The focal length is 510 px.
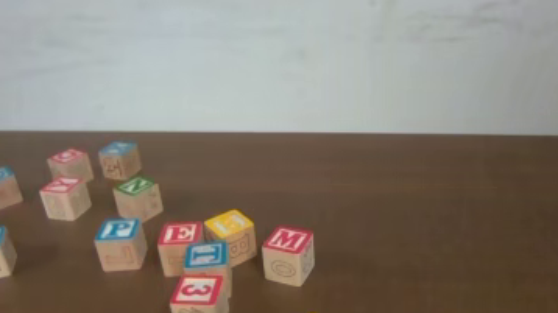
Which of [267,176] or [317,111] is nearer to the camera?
[267,176]

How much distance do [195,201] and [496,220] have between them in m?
0.28

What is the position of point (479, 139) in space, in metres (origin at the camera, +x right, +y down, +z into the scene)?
(0.238, -0.020, 0.592)

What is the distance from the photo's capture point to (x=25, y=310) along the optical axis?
14.68 inches

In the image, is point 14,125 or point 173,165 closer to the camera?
point 173,165

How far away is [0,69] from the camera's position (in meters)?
0.68

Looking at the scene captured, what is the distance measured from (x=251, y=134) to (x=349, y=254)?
0.28 m

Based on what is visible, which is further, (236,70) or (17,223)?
(236,70)

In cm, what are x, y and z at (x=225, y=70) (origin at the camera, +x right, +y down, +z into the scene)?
(-6.4, -10.3, 62.4)

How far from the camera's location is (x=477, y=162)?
538mm

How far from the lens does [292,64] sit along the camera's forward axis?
606 mm

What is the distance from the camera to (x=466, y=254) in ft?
1.30

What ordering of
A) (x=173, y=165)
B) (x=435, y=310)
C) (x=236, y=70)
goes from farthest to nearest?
1. (x=236, y=70)
2. (x=173, y=165)
3. (x=435, y=310)

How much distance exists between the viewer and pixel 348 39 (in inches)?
22.90

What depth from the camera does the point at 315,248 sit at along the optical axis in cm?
41.8

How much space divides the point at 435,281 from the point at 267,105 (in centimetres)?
33.5

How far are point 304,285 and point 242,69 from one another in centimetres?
32.3

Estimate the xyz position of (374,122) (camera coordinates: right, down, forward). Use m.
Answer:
(0.118, -0.041, 0.620)

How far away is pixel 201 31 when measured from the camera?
608mm

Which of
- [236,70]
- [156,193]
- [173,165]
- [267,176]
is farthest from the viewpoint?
[236,70]

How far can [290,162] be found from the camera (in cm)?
56.6

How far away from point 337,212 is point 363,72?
0.20m

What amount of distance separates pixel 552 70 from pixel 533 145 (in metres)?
0.09
